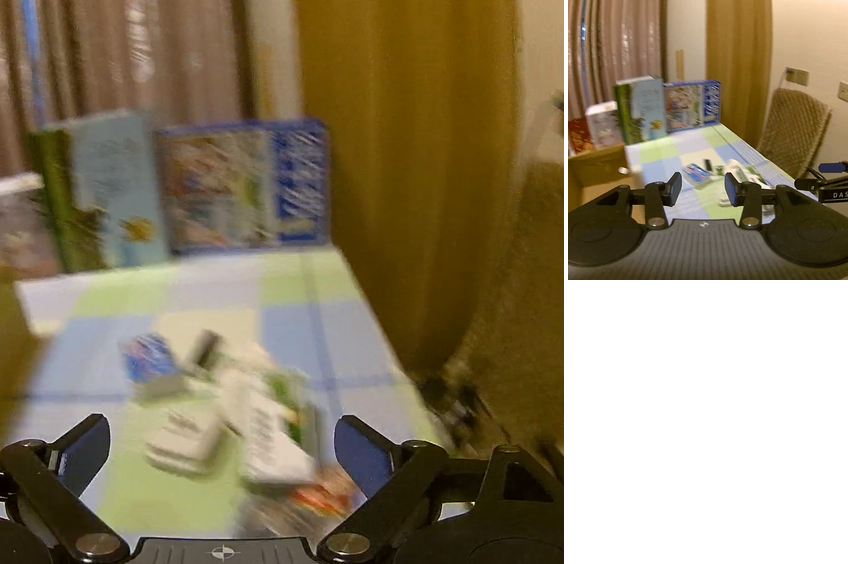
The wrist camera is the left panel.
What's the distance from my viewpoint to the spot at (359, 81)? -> In this image, the depth of the spot at (359, 81) is roughly 29.4 in.
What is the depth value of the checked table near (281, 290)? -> The distance from the camera to the checked table near (281, 290) is 25.5 in.
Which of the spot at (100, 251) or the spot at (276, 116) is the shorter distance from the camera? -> Comparing how far the spot at (100, 251) and the spot at (276, 116) are from the camera, the nearer is the spot at (100, 251).
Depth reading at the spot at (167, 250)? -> The z-distance from the camera to the spot at (167, 250) is 28.7 in.
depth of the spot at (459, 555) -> From the lens, the spot at (459, 555) is about 2.0 in away.
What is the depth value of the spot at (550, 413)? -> The spot at (550, 413) lies at roughly 26.3 in from the camera.
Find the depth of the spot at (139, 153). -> The spot at (139, 153) appears at a camera distance of 25.2 in.
